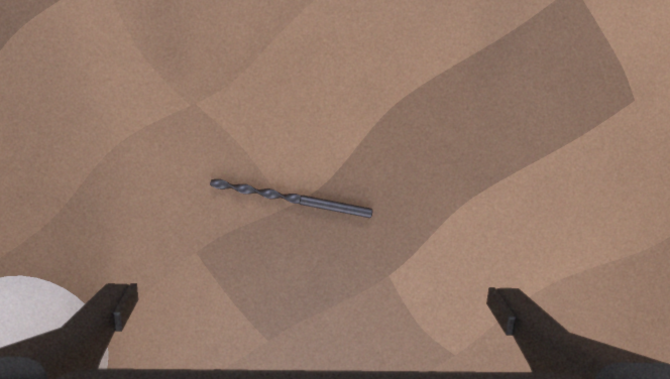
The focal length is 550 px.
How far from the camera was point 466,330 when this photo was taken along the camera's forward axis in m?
0.218

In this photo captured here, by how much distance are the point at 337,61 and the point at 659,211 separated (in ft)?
0.418

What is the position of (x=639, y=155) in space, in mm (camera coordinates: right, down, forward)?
(106, -12, 199)

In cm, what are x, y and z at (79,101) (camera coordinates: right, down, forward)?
(-8.9, -3.1, 18.8)

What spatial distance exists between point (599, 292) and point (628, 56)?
0.087 metres

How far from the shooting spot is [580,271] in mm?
211

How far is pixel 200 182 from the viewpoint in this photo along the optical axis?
0.198 meters

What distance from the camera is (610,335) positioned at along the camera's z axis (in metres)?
0.220

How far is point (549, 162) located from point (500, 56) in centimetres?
4.2

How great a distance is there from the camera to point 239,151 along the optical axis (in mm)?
195

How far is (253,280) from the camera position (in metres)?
0.210

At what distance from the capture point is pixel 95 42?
0.600 feet

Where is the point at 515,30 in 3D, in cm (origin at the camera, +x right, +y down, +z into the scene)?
(5.9, -5.2, 18.6)

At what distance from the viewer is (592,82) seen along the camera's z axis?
0.191 metres

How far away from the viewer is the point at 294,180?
0.199 meters

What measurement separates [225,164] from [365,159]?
50 millimetres
